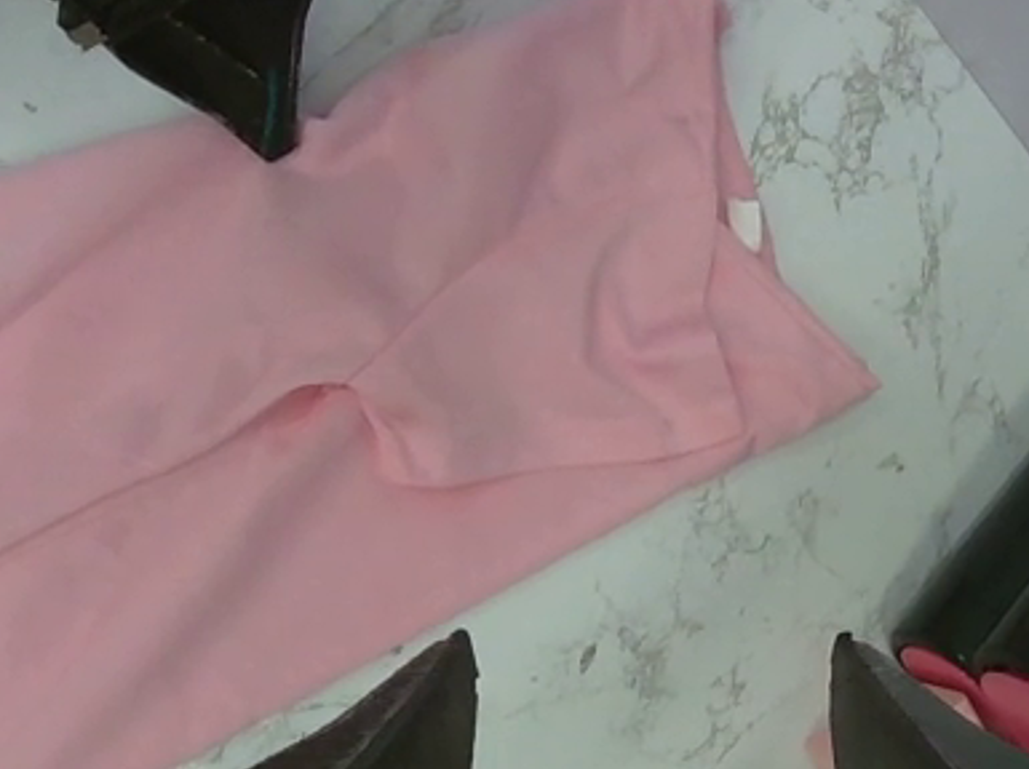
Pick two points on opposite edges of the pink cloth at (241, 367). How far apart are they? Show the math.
True size ~ 20.9 cm
Edges: (150, 133), (357, 663)
Size in the image = sqrt((357 - 150)**2 + (663 - 133)**2) = 569 px
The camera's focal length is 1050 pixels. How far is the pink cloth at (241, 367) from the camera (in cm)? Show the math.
Distance from the camera = focal length * true size / size in the image = 1050 * 20.9 / 569 = 38.6 cm
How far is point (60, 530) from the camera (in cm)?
36.5
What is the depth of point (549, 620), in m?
0.441
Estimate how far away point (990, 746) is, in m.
0.102
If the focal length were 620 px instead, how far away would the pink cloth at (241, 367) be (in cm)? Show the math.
Distance from the camera = focal length * true size / size in the image = 620 * 20.9 / 569 = 22.8 cm
